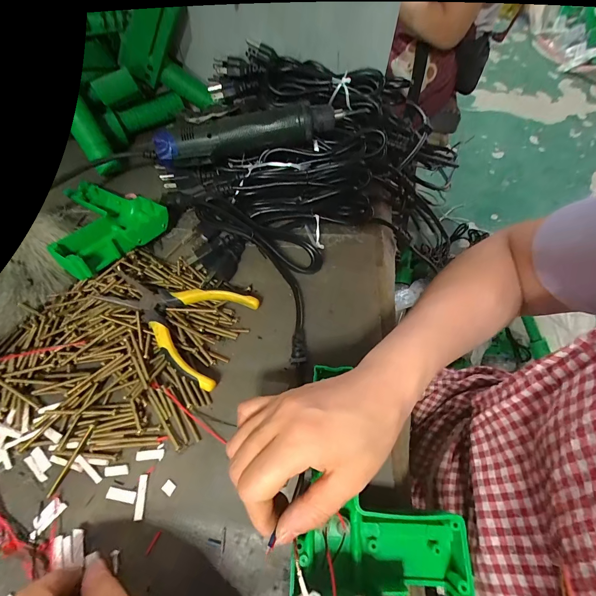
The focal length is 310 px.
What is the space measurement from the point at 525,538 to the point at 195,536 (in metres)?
0.228

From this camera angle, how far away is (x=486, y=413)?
25.1 cm

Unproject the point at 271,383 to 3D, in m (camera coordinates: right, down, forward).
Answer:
(-0.025, 0.079, 0.289)

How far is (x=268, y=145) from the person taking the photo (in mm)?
391

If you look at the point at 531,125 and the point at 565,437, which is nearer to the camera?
the point at 565,437

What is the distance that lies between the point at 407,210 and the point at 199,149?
29.2cm

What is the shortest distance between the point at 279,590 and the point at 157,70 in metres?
0.585

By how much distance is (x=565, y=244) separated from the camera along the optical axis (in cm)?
22.8

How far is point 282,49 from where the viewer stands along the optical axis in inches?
22.34

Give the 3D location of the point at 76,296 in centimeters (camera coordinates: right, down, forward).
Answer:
(-22.6, -0.1, 31.9)

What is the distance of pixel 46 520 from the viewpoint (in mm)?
236

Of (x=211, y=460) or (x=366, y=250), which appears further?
(x=366, y=250)

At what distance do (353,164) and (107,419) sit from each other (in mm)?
380

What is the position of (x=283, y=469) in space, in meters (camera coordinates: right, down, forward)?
(-0.008, 0.093, 0.169)

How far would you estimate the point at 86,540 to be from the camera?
0.230 m

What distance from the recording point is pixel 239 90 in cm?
43.4

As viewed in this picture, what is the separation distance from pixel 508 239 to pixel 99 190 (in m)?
0.468

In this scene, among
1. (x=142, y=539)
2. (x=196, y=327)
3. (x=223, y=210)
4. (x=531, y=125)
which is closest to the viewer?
(x=142, y=539)

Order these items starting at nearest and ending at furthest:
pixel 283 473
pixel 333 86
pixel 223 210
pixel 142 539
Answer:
pixel 283 473 → pixel 142 539 → pixel 223 210 → pixel 333 86

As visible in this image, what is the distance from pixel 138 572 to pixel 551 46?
117.14 inches

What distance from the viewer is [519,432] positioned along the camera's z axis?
224 millimetres

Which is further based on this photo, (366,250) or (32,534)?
(366,250)

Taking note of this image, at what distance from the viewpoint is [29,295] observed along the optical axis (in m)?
0.315
